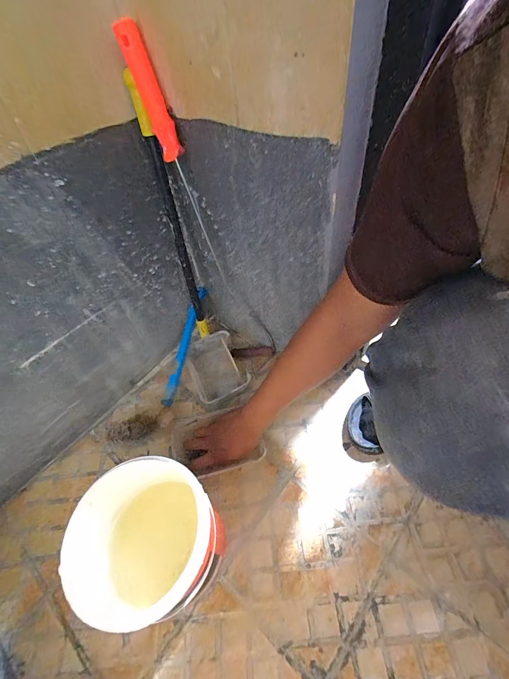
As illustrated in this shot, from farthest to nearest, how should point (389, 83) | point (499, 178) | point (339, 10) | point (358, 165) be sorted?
1. point (358, 165)
2. point (389, 83)
3. point (339, 10)
4. point (499, 178)

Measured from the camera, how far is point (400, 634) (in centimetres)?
44.1

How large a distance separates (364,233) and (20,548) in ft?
2.428

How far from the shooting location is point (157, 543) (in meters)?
0.484

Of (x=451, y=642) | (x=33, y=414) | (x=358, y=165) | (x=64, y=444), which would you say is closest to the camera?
(x=358, y=165)

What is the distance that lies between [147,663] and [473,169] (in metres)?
0.675

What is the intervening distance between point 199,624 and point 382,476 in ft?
1.240

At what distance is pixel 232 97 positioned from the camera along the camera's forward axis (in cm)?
39.2

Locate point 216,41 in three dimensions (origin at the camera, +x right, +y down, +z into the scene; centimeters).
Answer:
(-4.3, -33.5, 35.0)

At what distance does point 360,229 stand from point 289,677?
58.3cm

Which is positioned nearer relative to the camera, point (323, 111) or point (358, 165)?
point (323, 111)

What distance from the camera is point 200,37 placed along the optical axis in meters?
0.383

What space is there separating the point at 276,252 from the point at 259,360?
29.9 cm

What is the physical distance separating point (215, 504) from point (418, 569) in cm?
34.1

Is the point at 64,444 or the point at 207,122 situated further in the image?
the point at 64,444

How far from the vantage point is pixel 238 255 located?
23.28 inches

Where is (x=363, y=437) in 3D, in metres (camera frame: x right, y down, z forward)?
(0.209, 0.188, 0.595)

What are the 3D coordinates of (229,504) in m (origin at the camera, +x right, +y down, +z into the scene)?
(-0.044, 0.299, 0.562)

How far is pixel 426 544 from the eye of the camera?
500mm

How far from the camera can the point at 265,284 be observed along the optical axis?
597mm

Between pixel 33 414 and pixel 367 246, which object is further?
pixel 33 414

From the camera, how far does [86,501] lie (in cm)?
43.3

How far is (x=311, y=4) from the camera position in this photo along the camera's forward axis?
0.273 metres
